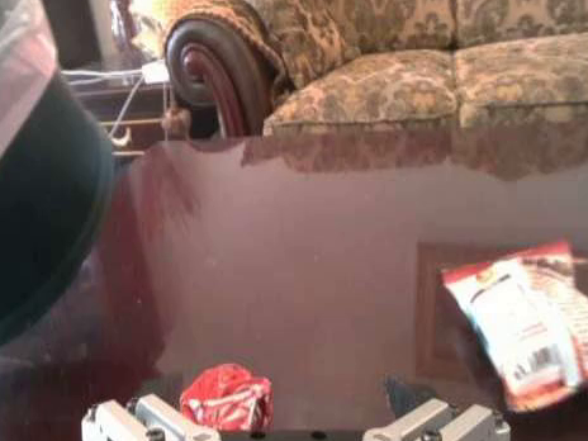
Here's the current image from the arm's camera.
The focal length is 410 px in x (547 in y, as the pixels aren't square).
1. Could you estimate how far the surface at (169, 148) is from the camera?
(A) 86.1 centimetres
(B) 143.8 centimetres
A
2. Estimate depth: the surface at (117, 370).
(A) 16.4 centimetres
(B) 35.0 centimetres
B
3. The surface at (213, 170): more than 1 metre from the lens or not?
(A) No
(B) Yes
A
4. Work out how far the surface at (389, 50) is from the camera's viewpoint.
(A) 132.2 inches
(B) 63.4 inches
B
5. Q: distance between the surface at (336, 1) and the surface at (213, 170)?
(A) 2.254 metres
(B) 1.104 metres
B
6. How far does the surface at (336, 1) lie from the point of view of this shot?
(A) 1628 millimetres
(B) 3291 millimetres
A
